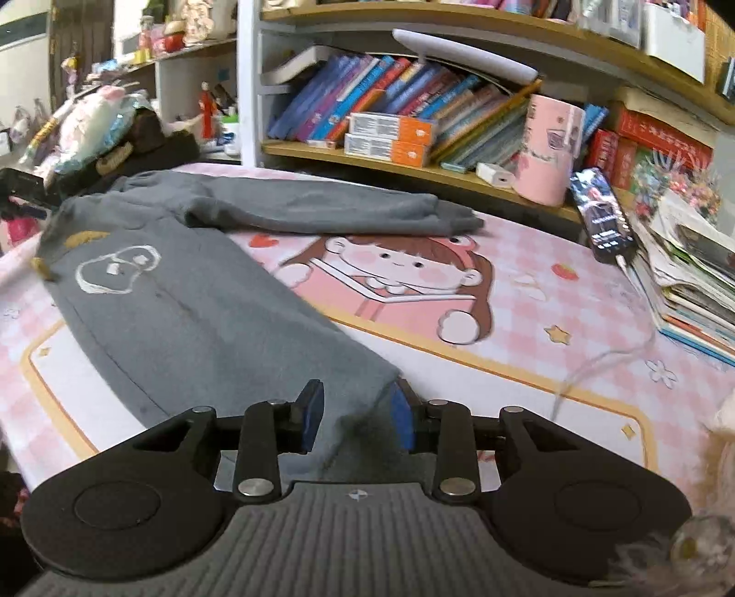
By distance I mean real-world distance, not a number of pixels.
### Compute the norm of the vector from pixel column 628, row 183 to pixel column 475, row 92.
about 34.0 centimetres

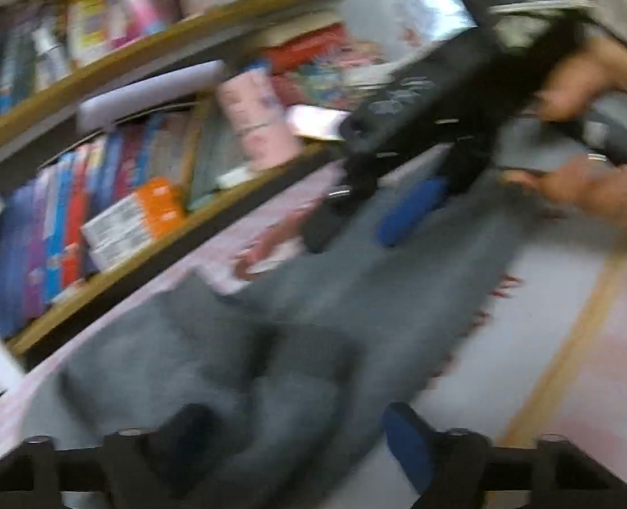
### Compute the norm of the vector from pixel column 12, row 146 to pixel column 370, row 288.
about 64.4 centimetres

